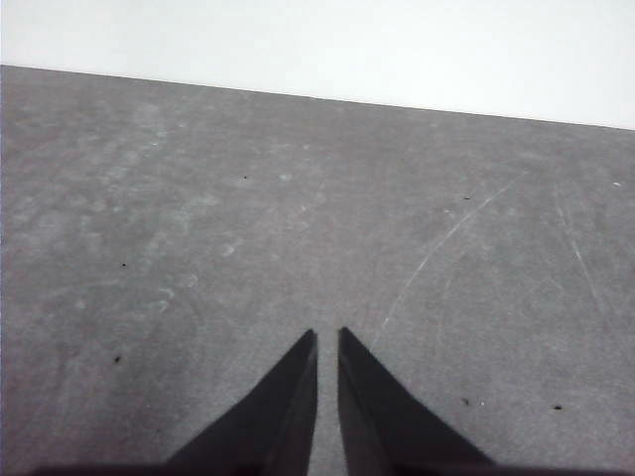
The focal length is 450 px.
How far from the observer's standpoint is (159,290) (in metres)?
0.30

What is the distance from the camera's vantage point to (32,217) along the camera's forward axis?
0.36 meters

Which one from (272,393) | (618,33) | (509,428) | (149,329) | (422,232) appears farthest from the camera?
(618,33)

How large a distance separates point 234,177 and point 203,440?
0.40m

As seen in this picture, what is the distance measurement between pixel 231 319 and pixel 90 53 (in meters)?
0.57

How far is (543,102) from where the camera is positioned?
2.227ft

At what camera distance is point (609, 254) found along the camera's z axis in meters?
0.40

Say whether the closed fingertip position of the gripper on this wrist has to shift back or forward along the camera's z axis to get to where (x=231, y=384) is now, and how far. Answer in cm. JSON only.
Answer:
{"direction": "forward", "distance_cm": 12.2}

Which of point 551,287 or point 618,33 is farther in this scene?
point 618,33

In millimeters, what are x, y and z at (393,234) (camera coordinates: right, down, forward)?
(59, -2, 390)

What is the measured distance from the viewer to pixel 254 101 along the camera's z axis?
649 millimetres

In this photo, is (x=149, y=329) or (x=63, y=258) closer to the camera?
(x=149, y=329)

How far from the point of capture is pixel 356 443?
3.67 inches

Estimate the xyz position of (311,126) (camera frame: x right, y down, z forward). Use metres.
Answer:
(-0.019, -0.146, 0.591)

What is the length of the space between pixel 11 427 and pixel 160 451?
73mm

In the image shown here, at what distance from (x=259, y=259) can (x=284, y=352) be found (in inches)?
3.70

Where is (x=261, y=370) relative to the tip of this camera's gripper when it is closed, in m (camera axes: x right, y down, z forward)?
(-0.037, 0.047, 0.132)

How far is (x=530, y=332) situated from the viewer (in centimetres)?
30.5

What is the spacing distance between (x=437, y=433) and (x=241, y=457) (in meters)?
0.03

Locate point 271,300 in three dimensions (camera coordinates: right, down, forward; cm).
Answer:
(-3.7, 4.4, 30.5)

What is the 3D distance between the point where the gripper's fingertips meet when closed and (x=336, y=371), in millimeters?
146

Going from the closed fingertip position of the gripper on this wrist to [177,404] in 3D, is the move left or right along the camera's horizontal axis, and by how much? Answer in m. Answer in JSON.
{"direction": "left", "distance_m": 0.078}

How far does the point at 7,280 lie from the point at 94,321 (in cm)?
7.6

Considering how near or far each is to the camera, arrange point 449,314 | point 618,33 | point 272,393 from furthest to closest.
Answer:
point 618,33, point 449,314, point 272,393

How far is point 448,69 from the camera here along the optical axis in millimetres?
658

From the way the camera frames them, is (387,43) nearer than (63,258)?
No

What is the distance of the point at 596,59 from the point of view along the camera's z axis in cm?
63.8
